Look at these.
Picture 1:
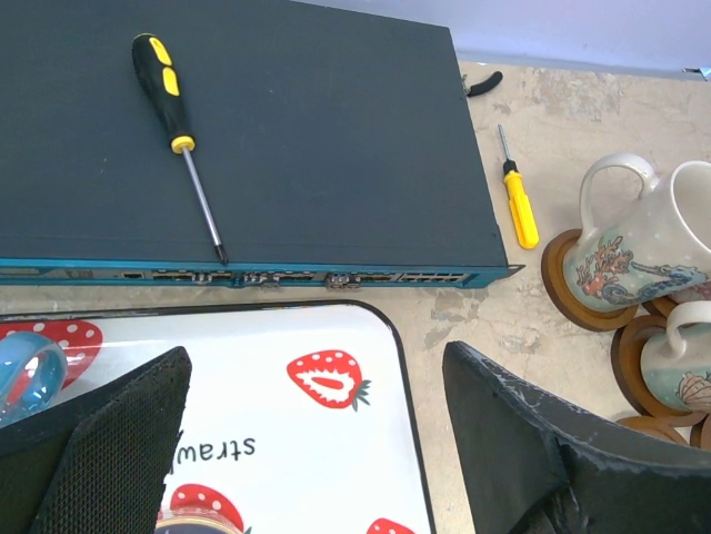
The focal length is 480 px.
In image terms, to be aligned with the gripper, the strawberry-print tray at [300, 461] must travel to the right.
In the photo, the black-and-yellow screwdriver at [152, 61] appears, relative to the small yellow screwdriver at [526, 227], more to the left.
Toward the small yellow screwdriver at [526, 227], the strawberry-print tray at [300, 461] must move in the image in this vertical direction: up.
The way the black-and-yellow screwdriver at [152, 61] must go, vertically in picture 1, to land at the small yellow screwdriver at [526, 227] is down.
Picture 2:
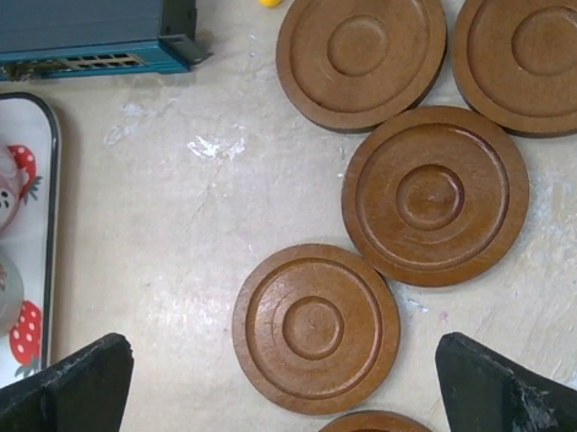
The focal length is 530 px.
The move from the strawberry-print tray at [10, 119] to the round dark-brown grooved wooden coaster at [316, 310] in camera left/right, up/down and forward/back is 0.244 m right, 0.152 m down and 0.087 m back.
